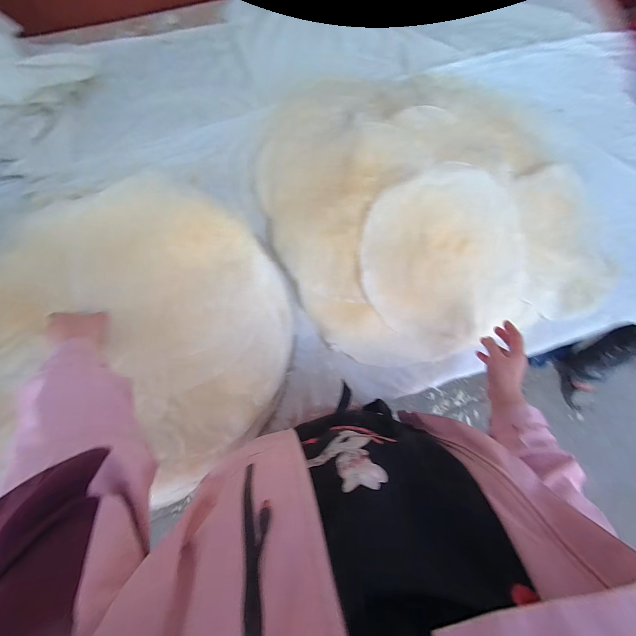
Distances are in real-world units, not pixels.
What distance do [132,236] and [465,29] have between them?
928mm

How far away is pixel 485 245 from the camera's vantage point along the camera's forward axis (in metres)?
0.59

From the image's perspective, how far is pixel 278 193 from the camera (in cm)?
62.8

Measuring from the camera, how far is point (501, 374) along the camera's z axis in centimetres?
46.6

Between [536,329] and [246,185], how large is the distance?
0.73 metres

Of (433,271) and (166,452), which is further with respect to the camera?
(433,271)

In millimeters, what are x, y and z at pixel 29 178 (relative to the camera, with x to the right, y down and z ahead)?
(-589, -284, 584)

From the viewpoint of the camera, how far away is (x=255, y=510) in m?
0.22

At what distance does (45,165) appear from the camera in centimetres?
59.1

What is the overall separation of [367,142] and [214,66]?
17.03 inches

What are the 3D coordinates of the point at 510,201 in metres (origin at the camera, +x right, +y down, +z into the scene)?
(0.401, -0.243, 0.597)

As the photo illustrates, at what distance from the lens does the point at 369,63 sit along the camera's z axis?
2.272ft

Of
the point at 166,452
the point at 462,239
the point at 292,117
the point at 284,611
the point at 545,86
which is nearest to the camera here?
the point at 284,611

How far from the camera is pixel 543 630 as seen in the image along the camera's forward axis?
124mm

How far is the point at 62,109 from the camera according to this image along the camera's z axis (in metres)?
0.60

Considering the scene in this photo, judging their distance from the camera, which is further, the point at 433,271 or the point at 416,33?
the point at 416,33

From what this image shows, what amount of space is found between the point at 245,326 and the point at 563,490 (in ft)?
1.72

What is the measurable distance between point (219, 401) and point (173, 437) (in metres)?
0.09

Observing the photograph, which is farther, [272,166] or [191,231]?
[272,166]

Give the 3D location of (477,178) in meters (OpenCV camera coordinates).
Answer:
(0.327, -0.286, 0.587)

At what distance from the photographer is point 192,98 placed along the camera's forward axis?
0.67 meters

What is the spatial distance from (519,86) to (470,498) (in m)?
0.95

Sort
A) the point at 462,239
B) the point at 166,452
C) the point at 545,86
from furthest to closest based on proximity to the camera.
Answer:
the point at 545,86, the point at 462,239, the point at 166,452
